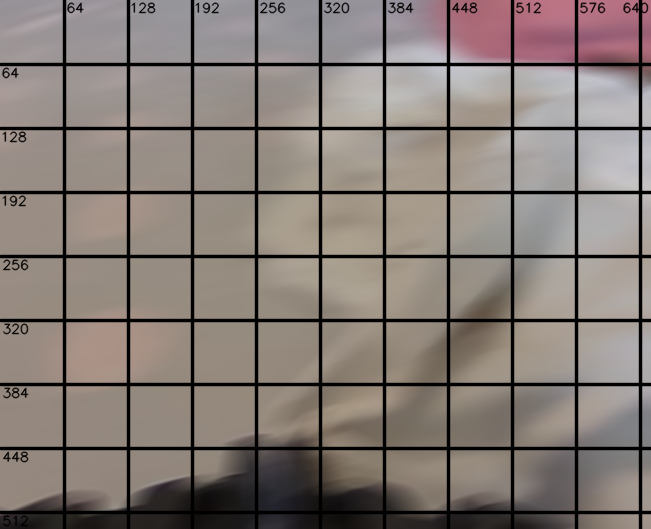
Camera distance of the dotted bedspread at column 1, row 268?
About 0.410 metres.
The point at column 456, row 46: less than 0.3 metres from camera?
No.
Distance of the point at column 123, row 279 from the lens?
About 0.382 metres.
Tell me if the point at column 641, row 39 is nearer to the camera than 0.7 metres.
Yes.
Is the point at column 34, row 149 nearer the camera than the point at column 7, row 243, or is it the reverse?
The point at column 7, row 243.
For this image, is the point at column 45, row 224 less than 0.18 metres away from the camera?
No.
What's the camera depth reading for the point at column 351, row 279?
About 0.349 metres.
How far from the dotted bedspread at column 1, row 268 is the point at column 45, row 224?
About 0.053 metres.
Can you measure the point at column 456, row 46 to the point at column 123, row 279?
About 0.426 metres.
